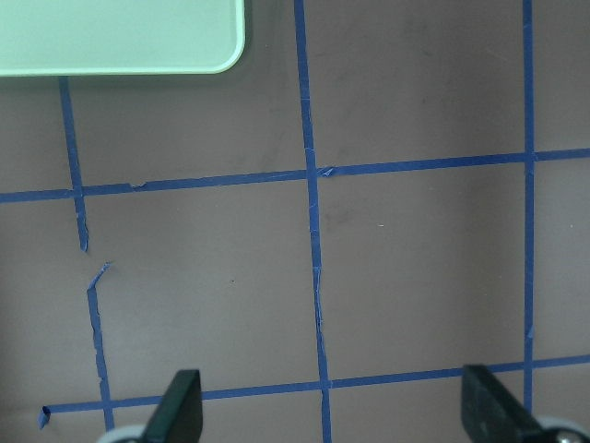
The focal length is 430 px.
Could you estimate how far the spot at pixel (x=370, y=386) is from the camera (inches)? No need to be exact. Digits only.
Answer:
19
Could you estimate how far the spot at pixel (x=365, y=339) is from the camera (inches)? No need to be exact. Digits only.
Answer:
19
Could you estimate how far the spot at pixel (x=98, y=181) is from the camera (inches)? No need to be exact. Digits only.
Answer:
17
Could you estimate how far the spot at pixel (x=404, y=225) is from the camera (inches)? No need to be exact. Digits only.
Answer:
18
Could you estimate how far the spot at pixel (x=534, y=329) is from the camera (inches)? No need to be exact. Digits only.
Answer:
19
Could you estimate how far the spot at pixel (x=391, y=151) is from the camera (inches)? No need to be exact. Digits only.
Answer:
18
